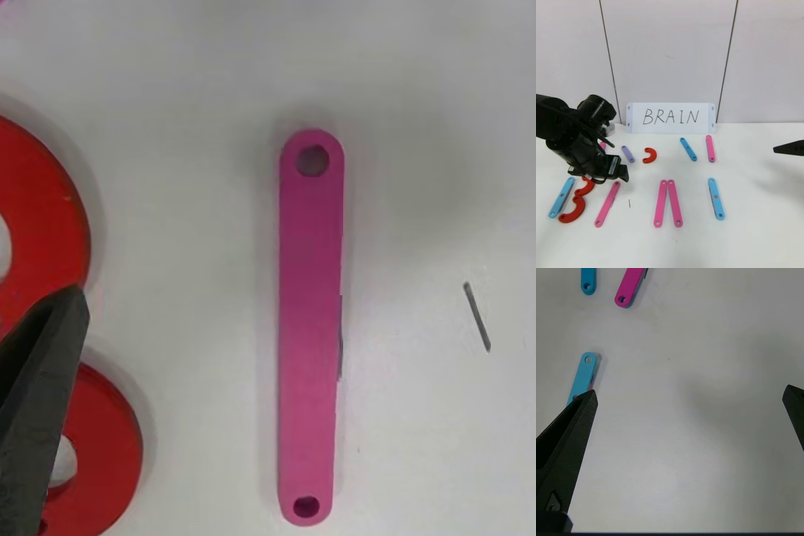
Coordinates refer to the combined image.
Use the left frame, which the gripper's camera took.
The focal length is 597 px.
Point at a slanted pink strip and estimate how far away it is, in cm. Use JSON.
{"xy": [310, 322], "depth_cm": 17.5}
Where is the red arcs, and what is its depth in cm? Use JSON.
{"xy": [17, 231], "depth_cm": 16.2}
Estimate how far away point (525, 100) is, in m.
0.165
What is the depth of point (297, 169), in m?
0.162
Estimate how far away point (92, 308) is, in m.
0.180
